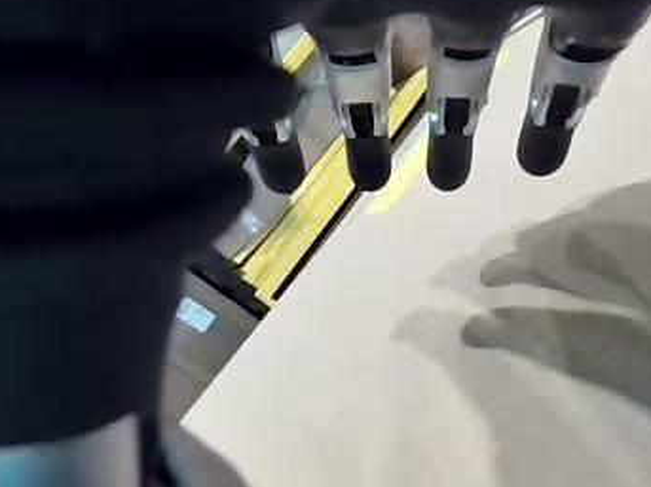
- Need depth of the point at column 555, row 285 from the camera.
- 14.3 cm
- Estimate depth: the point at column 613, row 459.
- 9.7 cm
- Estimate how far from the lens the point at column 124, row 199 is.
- 6.3 cm
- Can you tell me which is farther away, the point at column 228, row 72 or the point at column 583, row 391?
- the point at column 583, row 391
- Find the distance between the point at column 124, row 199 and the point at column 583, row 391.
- 9.2 cm
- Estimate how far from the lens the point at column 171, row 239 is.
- 6.8 cm
